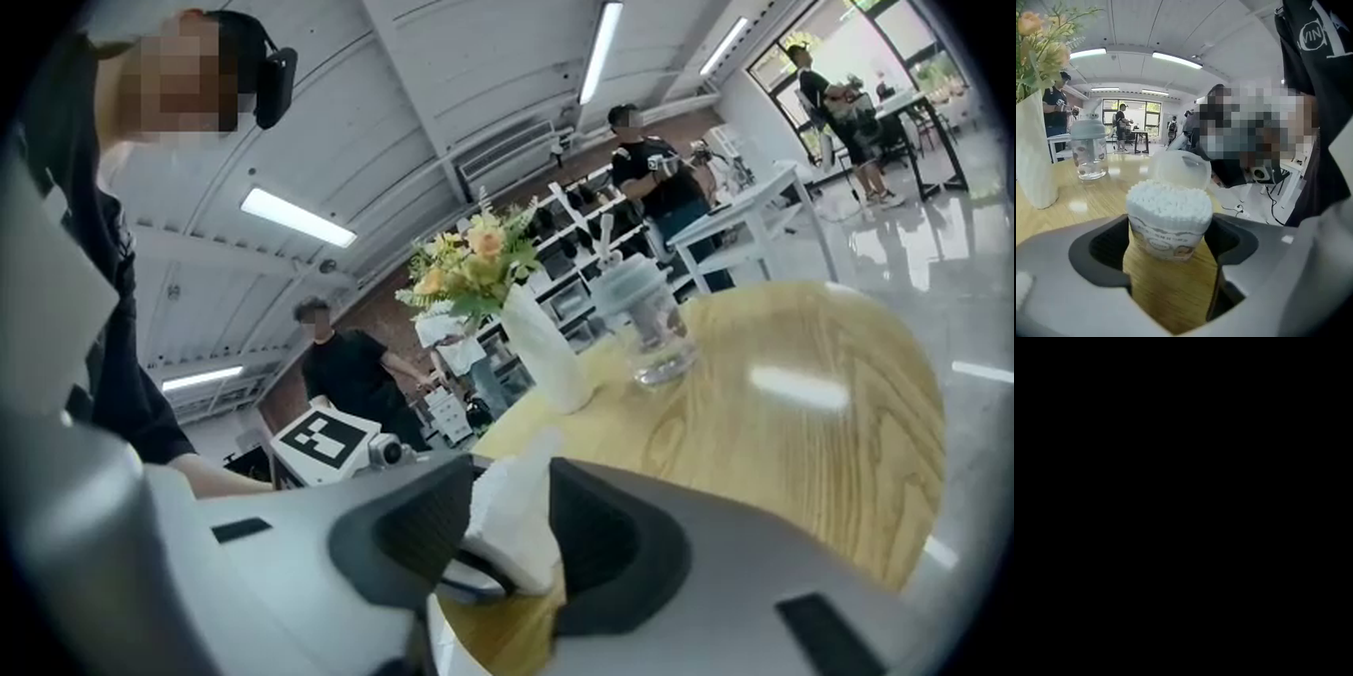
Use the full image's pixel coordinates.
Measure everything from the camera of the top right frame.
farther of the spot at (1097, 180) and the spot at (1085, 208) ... the spot at (1097, 180)
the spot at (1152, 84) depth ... 10.4 ft
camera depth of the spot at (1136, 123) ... 16.1 ft
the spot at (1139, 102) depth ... 14.9 ft
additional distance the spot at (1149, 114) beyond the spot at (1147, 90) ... 5.0 ft
